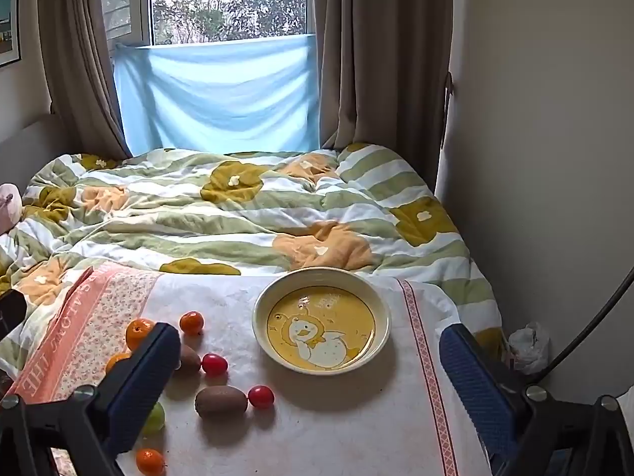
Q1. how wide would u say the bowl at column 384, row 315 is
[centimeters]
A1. 19.7

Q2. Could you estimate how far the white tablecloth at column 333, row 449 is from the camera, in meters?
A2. 0.302

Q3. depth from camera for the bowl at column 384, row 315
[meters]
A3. 0.434

